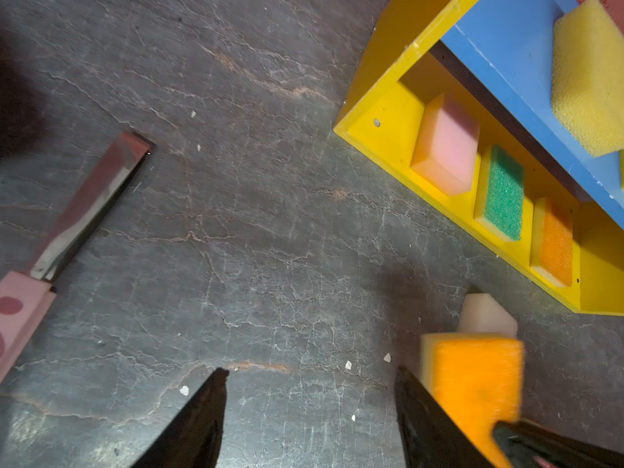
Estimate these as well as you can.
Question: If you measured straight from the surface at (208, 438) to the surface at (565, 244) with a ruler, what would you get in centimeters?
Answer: 54.2 cm.

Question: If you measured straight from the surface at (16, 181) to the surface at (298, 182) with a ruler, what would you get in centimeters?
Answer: 20.6 cm.

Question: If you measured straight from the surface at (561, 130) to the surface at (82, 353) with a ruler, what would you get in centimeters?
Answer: 38.8 cm.

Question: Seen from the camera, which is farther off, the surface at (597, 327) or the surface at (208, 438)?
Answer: The surface at (597, 327).

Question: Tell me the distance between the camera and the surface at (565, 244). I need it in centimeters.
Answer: 41.2 cm.

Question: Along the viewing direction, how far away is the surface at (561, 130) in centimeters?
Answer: 21.3 cm.

